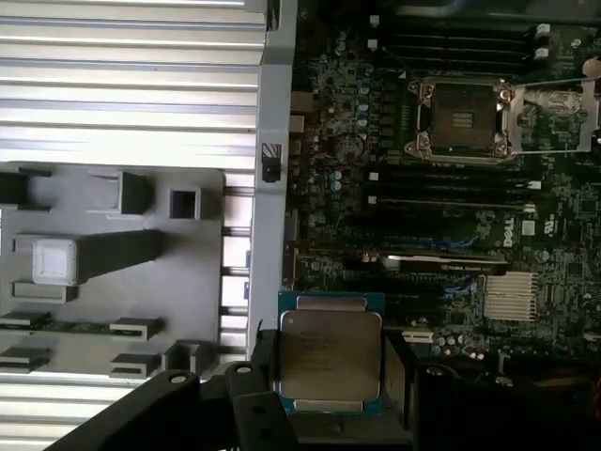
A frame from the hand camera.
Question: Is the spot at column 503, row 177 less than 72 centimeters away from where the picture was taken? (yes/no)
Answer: yes

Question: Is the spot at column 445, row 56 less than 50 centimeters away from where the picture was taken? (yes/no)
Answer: yes

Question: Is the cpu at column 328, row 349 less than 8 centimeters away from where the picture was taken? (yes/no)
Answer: no

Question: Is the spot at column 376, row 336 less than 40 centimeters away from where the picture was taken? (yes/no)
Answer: yes

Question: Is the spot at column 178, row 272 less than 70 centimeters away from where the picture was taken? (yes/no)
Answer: yes

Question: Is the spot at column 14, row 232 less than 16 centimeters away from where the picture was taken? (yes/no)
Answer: no

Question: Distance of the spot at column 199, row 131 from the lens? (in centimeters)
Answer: 36

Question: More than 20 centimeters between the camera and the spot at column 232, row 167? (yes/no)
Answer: yes

